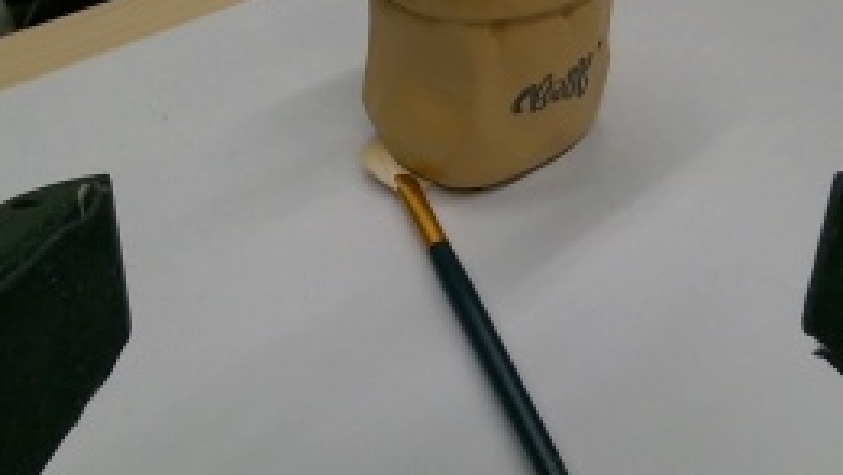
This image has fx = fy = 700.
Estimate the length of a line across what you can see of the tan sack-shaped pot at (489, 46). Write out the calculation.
Physical span ≈ 7.4 cm
Opposite edges: (369, 25), (607, 34)
Span in pixels = √((607 - 369)² + (34 - 25)²) = 238 px
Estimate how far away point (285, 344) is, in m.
0.187
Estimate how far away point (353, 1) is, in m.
0.339
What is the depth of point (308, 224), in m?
0.223
